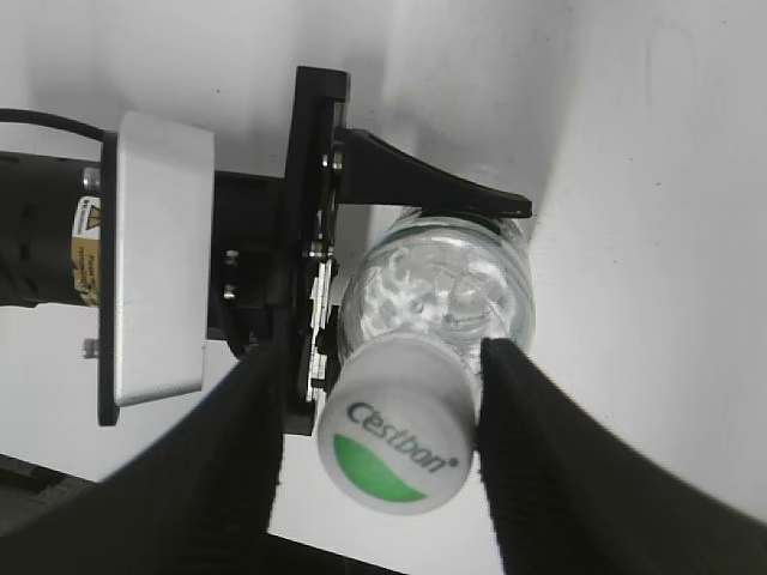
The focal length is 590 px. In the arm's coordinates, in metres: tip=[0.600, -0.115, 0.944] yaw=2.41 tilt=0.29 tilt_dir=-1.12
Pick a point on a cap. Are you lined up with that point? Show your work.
Cap: pixel (393, 443)
Where the gripper would land: (380, 388)
Offset right in the picture ≈ 0.005 m
Offset up in the picture ≈ -0.003 m
Picture right, in the arm's axes = (cos(yaw), sin(yaw)) = (cos(2.41), sin(2.41)) = (-0.744, 0.668)
Picture up, in the arm's axes = (-sin(yaw), cos(yaw)) = (-0.668, -0.744)
Move = offset right × picture right + offset up × picture up = 0.005 × (-0.744, 0.668) + (-0.003) × (-0.668, -0.744) = (-0.002, 0.006) m
New position = tip + move = (0.600, -0.115) + (-0.002, 0.006) = (0.598, -0.109) m
Distance to move = √((-0.002)² + 0.006²) = 0.006 m
Lined up (within 0.02 m)? 0.006 < 0.02, so yes
